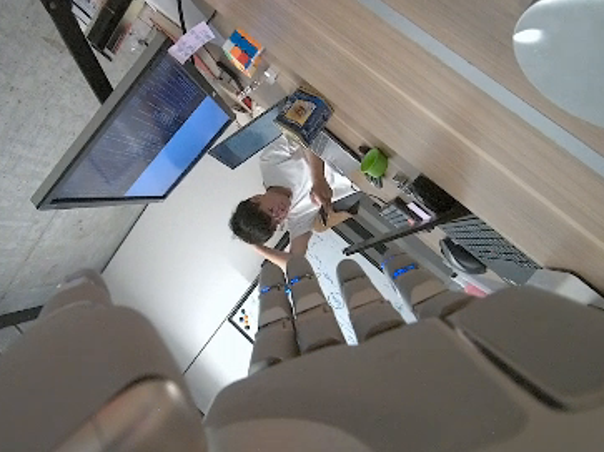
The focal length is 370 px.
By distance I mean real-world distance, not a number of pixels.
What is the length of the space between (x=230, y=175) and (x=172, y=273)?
721 millimetres

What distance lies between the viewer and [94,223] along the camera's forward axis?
1.963 metres

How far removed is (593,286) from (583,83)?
1.135 feet

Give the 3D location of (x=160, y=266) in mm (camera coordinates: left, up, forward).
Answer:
(970, -255, 2380)

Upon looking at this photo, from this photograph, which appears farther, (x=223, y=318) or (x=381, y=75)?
(x=223, y=318)

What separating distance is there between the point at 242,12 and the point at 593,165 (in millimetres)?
429

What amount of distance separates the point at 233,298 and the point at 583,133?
2222 millimetres

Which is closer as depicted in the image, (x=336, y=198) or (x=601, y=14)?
(x=601, y=14)

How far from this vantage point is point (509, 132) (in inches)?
12.68

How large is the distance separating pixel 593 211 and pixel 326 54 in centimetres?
28.3

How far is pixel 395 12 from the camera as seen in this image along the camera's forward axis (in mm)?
293

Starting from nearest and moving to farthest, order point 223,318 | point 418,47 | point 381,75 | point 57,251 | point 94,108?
1. point 418,47
2. point 381,75
3. point 94,108
4. point 57,251
5. point 223,318

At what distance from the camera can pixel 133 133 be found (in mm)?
717

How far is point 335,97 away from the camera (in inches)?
21.23

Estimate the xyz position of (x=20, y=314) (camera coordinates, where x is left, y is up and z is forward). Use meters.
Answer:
(1.564, -0.452, 1.803)

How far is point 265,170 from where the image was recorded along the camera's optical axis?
1845mm

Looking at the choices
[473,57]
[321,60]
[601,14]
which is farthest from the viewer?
[321,60]

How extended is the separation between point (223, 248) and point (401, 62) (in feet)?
6.981

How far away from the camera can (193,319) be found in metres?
2.349

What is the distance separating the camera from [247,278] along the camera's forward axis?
2.348 metres

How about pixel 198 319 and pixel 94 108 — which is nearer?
pixel 94 108

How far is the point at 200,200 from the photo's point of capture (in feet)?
7.838

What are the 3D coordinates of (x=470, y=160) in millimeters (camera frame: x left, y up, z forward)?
(-166, 60, 415)
